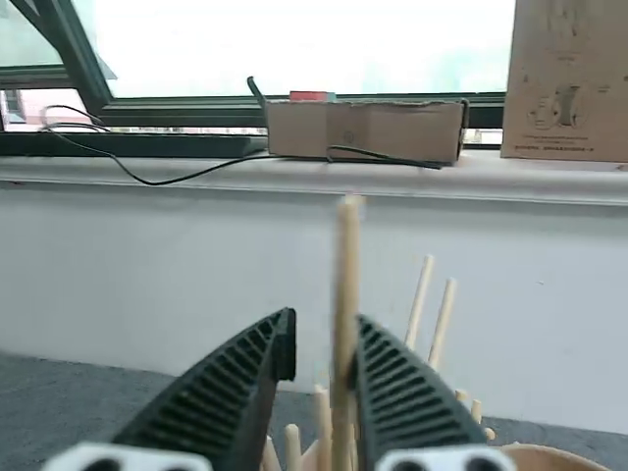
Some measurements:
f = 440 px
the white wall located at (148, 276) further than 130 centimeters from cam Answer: no
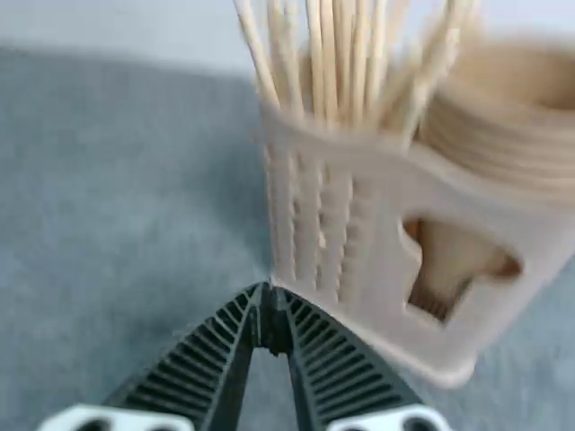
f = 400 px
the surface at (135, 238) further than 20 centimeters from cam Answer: yes
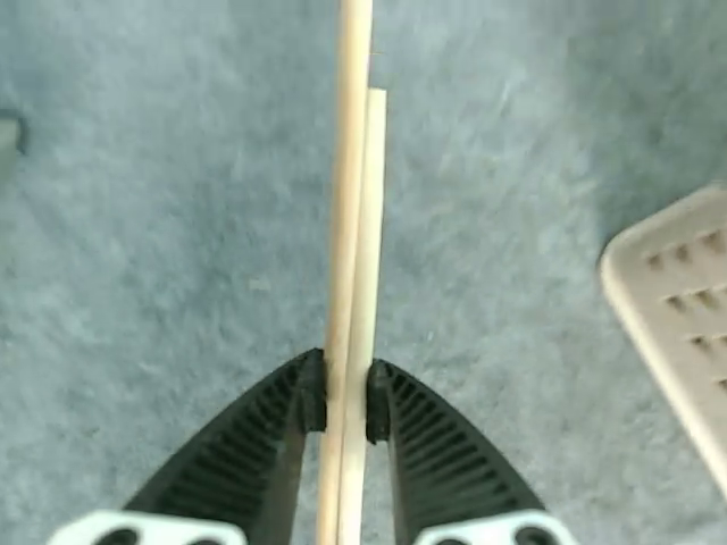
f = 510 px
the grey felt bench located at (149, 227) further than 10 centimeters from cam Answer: yes
